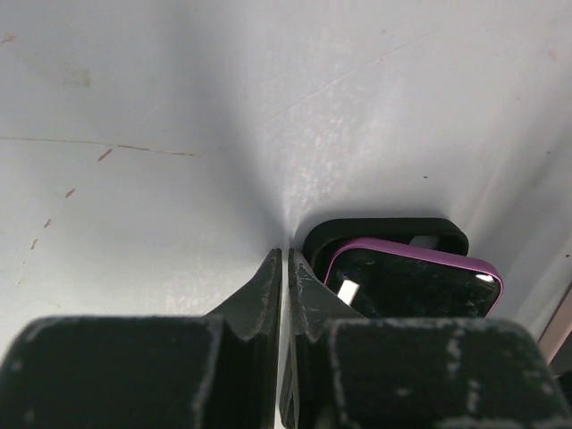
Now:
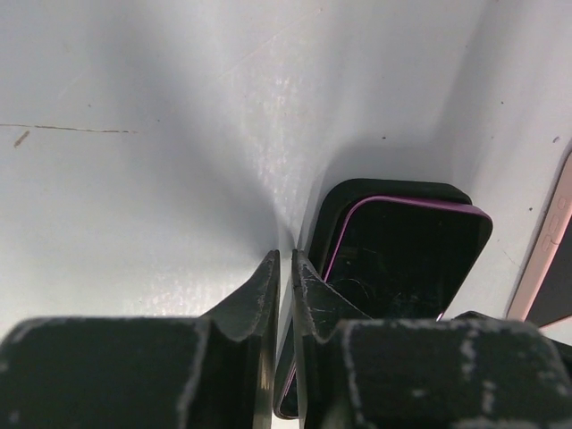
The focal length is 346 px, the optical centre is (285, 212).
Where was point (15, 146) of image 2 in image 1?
[98, 160]
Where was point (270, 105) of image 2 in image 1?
[322, 141]
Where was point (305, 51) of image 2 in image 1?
[360, 95]
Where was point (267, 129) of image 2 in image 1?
[316, 161]
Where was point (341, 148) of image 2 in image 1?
[383, 184]
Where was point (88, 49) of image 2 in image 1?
[170, 84]
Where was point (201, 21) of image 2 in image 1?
[270, 65]
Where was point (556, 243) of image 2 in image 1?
out of view
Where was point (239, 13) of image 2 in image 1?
[305, 60]
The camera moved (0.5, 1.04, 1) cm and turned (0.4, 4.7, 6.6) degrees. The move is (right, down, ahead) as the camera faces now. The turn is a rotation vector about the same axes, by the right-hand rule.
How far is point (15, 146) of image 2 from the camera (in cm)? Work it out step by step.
Same point in image 1: (98, 160)
Lens distortion: small
Without the rotation = (98, 160) rotated by (-0.4, -4.7, -6.6) degrees = (55, 184)
Parallax in x = 55 - 15 = 40 px
Pixels from centre = 55 - 285 = -230 px
Depth = (focal length · move right - pixels from centre · move ahead) / parallax = (346 · 0.5 - (-230) · 1) / 40 = (173 - (-230)) / 40 = 403 / 40 = 10.1 cm
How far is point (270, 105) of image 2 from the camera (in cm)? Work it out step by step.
Same point in image 1: (322, 141)
Lens distortion: small
Without the rotation = (322, 141) rotated by (-0.4, -4.7, -6.6) degrees = (285, 142)
Parallax in y = 142 - 105 = 37 px
Pixels from centre = 142 - 212 = -70 px
Depth = (focal length · move down - pixels from centre · move ahead) / parallax = (346 · 1.04 - (-70) · 1) / 37 = (359.84 - (-70)) / 37 = 429.84 / 37 = 11.6 cm
